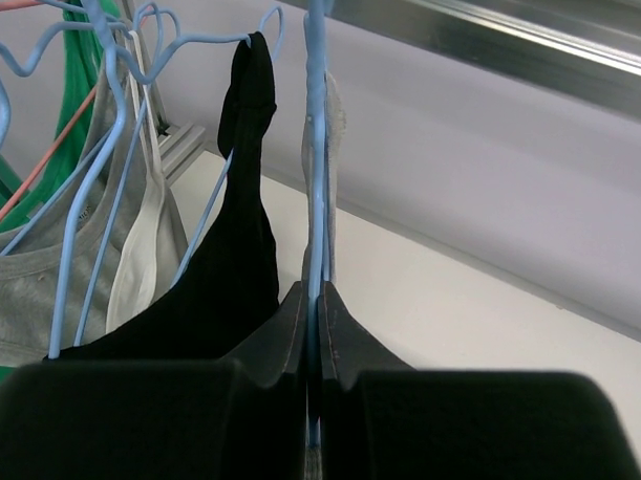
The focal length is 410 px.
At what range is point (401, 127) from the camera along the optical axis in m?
0.55

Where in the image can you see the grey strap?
[333,125]

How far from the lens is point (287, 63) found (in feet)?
1.81

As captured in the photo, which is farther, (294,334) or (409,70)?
(409,70)

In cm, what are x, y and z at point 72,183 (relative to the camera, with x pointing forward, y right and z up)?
(30.0, -18.4, 4.2)

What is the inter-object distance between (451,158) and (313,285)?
0.47 metres

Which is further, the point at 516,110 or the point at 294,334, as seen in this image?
the point at 516,110

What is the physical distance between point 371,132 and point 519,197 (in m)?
0.22

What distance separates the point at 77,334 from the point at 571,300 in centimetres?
65.2

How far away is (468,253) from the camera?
2.150 feet

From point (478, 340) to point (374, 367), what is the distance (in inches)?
21.51

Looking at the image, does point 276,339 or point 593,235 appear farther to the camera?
point 593,235

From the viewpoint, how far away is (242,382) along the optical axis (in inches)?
1.52

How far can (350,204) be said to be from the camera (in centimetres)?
69.1

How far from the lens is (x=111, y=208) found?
1.056 feet

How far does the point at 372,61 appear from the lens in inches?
19.45

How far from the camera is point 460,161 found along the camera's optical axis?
1.780 ft

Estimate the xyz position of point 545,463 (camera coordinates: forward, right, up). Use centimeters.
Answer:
(2.9, 1.6, -1.6)
